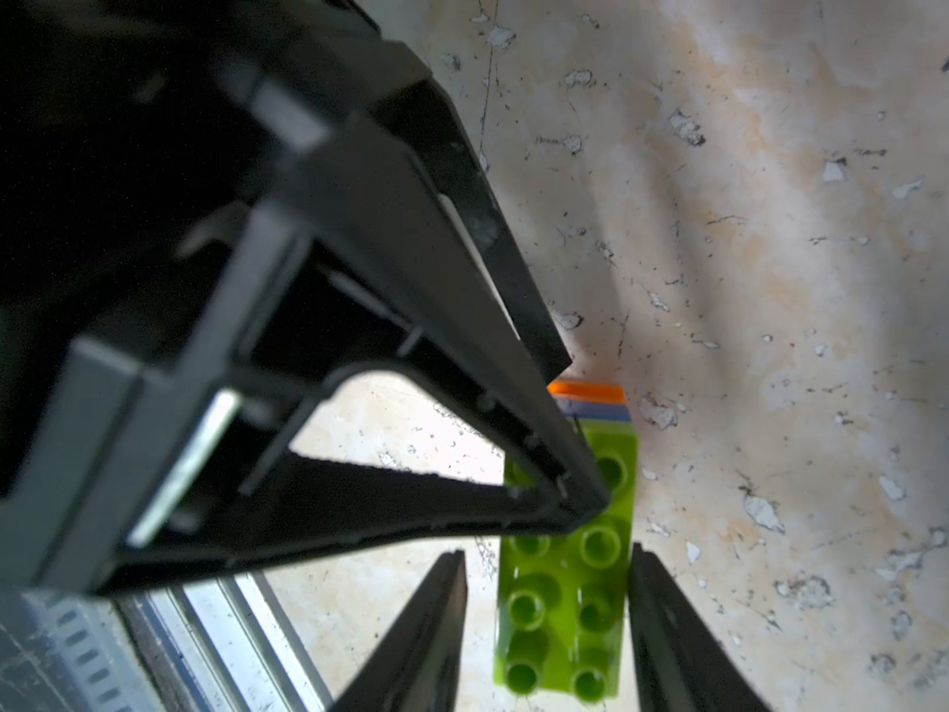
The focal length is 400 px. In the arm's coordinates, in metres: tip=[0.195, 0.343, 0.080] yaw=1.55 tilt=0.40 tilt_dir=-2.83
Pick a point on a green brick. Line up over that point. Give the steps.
Green brick: at (563, 605)
Going straight down, the gripper lands at: (532, 576)
Gap right in the picture ≈ 0.008 m
Gap up in the picture ≈ -0.003 m
Picture right, in the arm's axes = (cos(yaw), sin(yaw)) = (cos(1.55), sin(1.55)) = (0.021, 1.000)
Picture up, in the arm's axes = (-sin(yaw), cos(yaw)) = (-1.000, 0.021)
Move = gap right × picture right + gap up × picture up = 0.008 × (0.021, 1.000) + (-0.003) × (-1.000, 0.021) = (0.003, 0.008) m
New position = tip + move = (0.195, 0.343) + (0.003, 0.008) = (0.198, 0.351) m
Distance to move = √(0.003² + 0.008²) = 0.009 m
Lined up before moving (within 0.02 m)? 0.009 < 0.02, so yes
